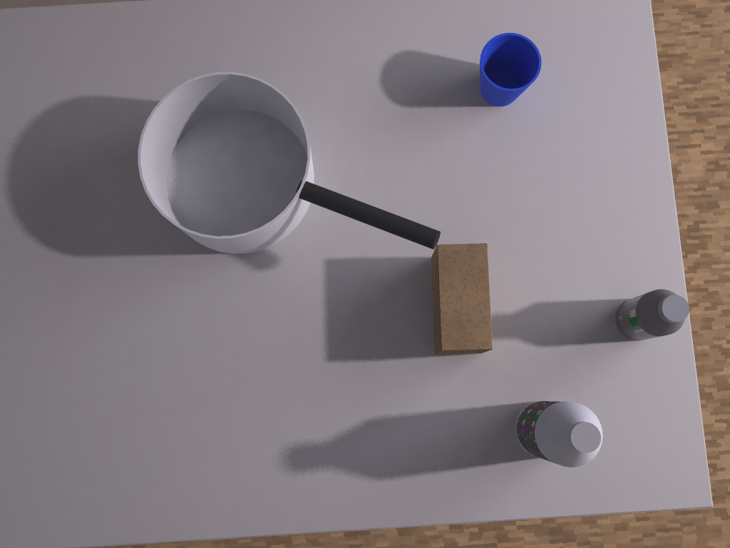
The pot @ (242, 167) lies at roughly 41 inches from the camera.
As the crow flies, point (443, 204) to the box @ (461, 299) is 6 inches.
The camera is separated from the box @ (461, 299) by 36 inches.
